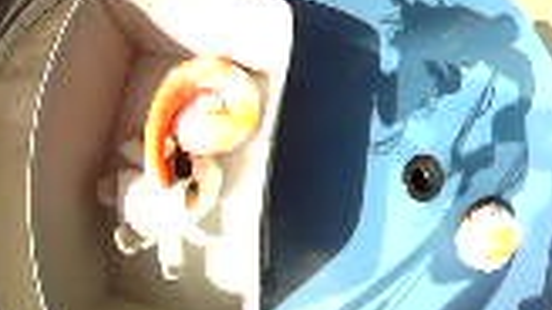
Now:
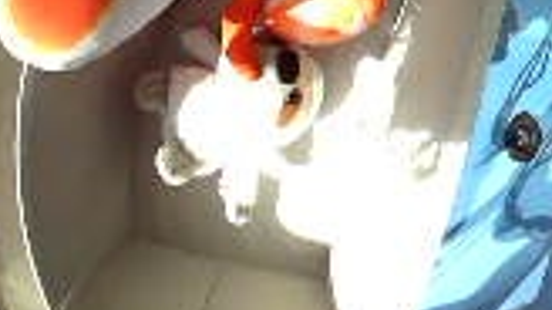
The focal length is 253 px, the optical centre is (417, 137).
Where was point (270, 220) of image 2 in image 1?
[200, 278]
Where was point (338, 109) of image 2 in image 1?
[235, 188]
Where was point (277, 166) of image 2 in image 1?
[197, 235]
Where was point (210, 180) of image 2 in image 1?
[151, 250]
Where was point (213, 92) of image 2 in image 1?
[144, 187]
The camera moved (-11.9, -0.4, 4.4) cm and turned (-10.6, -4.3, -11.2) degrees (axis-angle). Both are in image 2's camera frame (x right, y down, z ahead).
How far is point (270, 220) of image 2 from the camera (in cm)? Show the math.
Match in image 1: (200, 278)
Lens distortion: too large to triangulate
Depth by eye ≈ 21.4 cm
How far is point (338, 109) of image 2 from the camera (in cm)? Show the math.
Match in image 1: (235, 188)
Lens distortion: too large to triangulate
Depth by eye ≈ 23.0 cm
